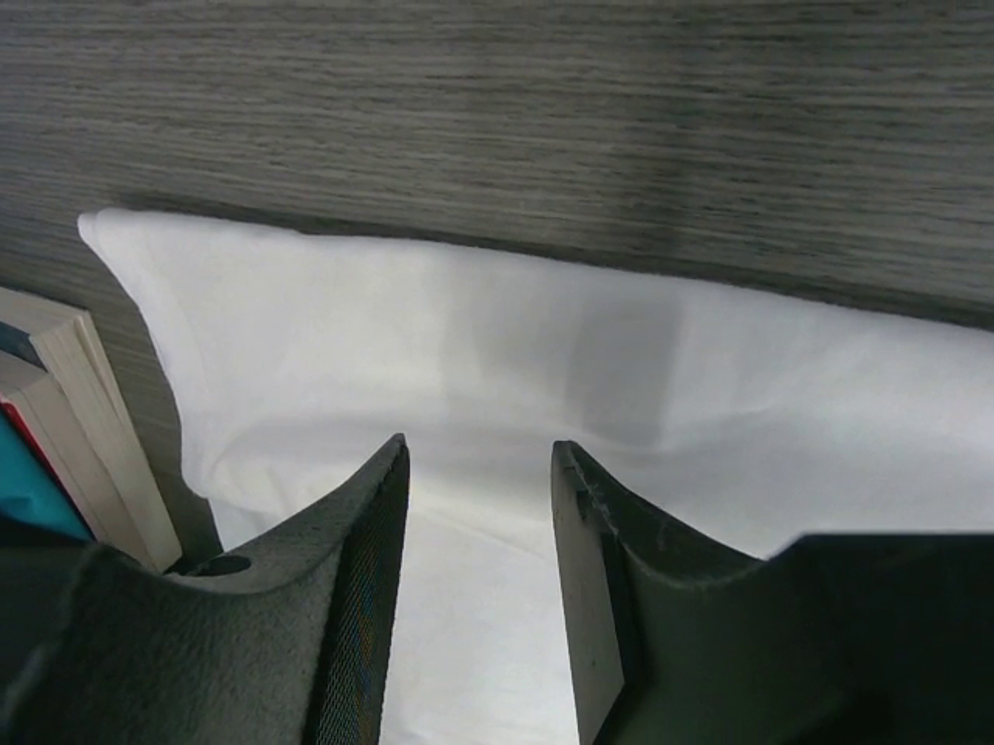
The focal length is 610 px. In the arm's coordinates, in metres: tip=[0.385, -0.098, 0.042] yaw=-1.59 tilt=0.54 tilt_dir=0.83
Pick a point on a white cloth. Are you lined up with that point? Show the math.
White cloth: pixel (771, 418)
Where the gripper would land: (523, 399)
Error right in the image ~ 0.062 m
Error up in the image ~ 0.012 m (measured in the arm's xy plane; from this camera angle, the point appears below the landing spot)
Image right, in the arm's axes = (cos(yaw), sin(yaw)) = (cos(-1.59), sin(-1.59)) = (-0.019, -1.000)
Image up, in the arm's axes = (-sin(yaw), cos(yaw)) = (1.000, -0.019)
Move = error right * image right + error up * image up = 0.062 * (-0.019, -1.000) + 0.012 * (1.000, -0.019) = (0.011, -0.062) m
Target = tip + move = (0.385, -0.098) + (0.011, -0.062) = (0.396, -0.160) m
Distance to move = sqrt(0.011**2 + (-0.062)**2) = 0.063 m
Lined up (within 0.02 m)? 0.063 >= 0.02, so no
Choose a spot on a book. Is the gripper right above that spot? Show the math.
Book: pixel (50, 334)
Where the gripper would land: (523, 399)
Error right in the image ~ -0.188 m
Error up in the image ~ -0.013 m (measured in the arm's xy plane; from this camera angle, the point appears above the landing spot)
Image right, in the arm's axes = (cos(yaw), sin(yaw)) = (cos(-1.59), sin(-1.59)) = (-0.019, -1.000)
Image up, in the arm's axes = (-sin(yaw), cos(yaw)) = (1.000, -0.019)
Move = error right * image right + error up * image up = -0.188 * (-0.019, -1.000) + (-0.013) * (1.000, -0.019) = (-0.009, 0.188) m
Target = tip + move = (0.385, -0.098) + (-0.009, 0.188) = (0.376, 0.090) m
Distance to move = sqrt((-0.009)**2 + 0.188**2) = 0.188 m
Lined up (within 0.02 m)? 0.188 >= 0.02, so no
